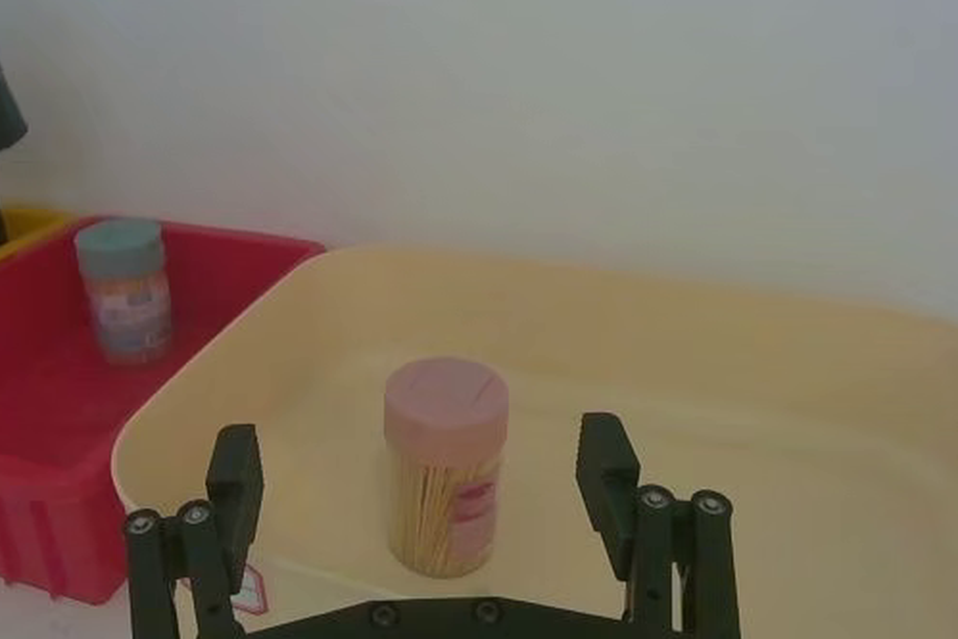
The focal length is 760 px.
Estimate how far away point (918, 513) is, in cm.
34.6
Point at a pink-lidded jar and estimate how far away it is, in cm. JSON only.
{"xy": [448, 405], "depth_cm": 29.4}
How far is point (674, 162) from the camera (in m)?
0.396
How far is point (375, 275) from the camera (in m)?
0.446
